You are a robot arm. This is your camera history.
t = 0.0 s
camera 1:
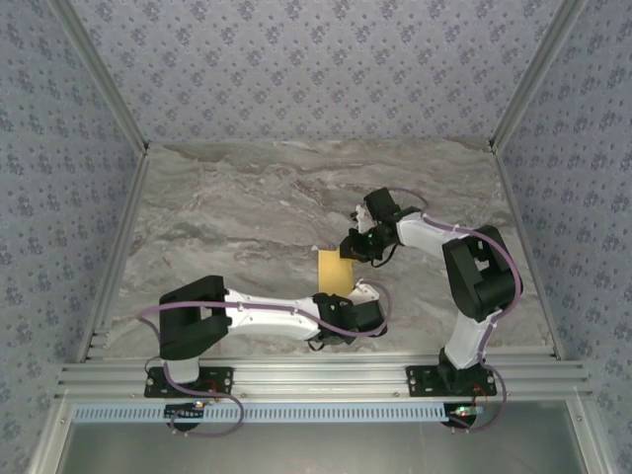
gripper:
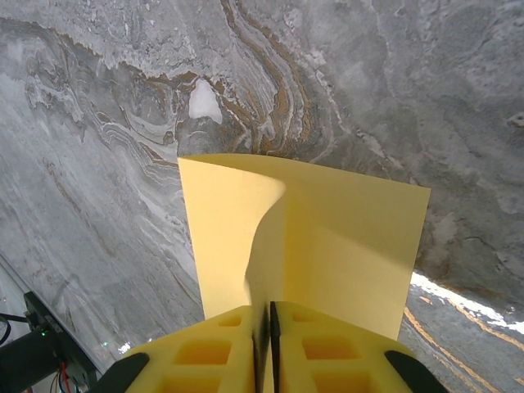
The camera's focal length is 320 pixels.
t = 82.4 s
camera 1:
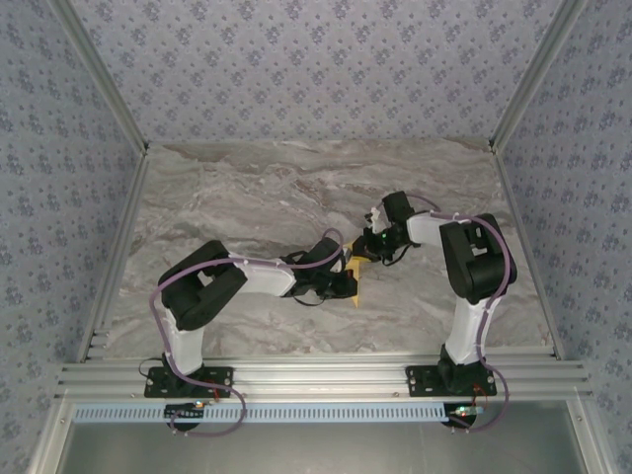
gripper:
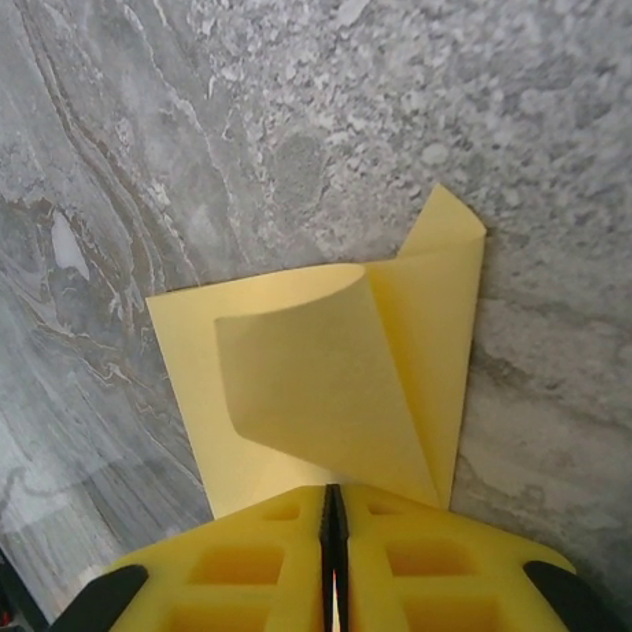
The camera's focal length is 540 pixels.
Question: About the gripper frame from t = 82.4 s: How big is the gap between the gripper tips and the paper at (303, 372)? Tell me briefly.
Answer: 25 mm away.

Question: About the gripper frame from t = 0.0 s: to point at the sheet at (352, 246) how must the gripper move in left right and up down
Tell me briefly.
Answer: 30 mm to the right and 10 mm up to line up with the sheet at (352, 246).

